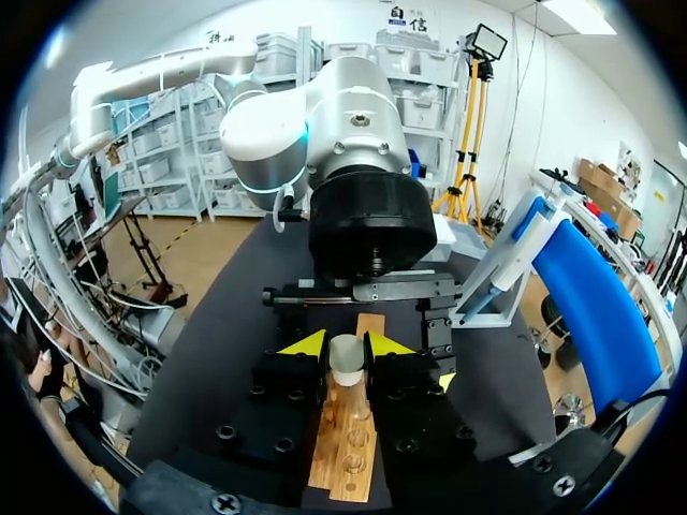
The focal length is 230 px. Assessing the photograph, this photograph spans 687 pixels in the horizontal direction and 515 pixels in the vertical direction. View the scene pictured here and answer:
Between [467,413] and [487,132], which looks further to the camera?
[487,132]

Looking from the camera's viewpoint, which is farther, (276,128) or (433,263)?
(433,263)

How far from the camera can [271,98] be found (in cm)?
20.3

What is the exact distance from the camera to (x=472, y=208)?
2196 millimetres

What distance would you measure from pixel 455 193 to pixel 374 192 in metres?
1.686

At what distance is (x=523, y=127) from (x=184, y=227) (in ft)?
12.986

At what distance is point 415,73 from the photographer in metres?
1.267

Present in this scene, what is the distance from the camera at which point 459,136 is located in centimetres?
141.6

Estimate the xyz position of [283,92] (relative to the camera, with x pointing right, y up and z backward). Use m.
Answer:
(-0.075, 0.185, -0.211)

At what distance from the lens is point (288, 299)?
15.4 cm

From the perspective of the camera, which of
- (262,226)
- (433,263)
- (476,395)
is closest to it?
(476,395)

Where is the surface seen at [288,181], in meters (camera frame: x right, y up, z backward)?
(-0.076, 0.087, -0.270)

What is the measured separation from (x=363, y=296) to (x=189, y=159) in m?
2.926

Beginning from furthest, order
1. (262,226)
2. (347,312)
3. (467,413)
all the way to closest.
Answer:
1. (262,226)
2. (347,312)
3. (467,413)

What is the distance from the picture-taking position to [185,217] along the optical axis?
2323mm

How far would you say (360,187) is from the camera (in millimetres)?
97

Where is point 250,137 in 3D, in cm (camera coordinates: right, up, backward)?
(-10.0, 11.6, -19.7)

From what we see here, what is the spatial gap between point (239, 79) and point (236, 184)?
79.73 inches

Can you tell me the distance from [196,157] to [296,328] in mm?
2375

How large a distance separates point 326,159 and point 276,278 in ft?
1.170

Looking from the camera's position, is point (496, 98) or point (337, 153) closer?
point (337, 153)

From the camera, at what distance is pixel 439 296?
0.149 metres

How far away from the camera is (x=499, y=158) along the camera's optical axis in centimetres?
187.1
